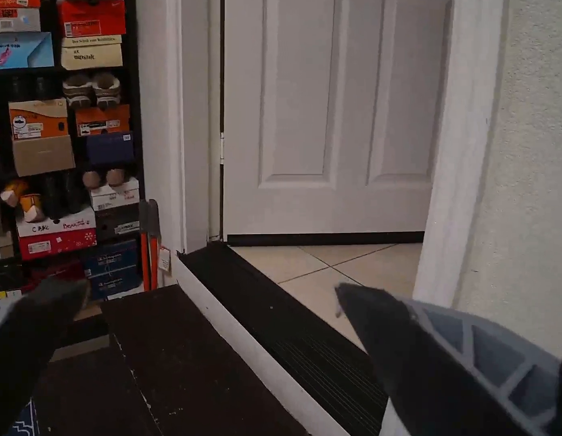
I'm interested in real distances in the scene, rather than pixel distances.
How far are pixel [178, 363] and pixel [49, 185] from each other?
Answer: 77.3 cm.
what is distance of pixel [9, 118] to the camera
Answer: 110.7 cm.
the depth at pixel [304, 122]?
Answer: 118.3 cm.
